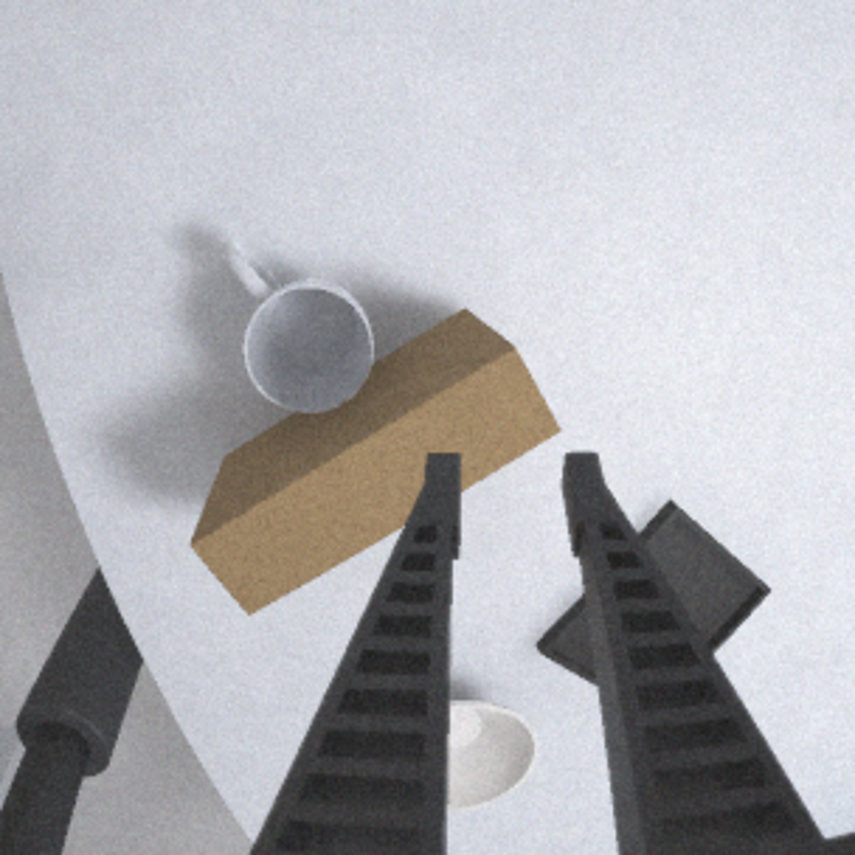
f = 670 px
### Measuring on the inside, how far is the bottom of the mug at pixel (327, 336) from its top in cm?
7

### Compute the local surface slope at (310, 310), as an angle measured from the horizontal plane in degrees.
0

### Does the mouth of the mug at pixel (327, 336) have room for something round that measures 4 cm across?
Yes.

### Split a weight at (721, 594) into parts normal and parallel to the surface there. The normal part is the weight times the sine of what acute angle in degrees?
90

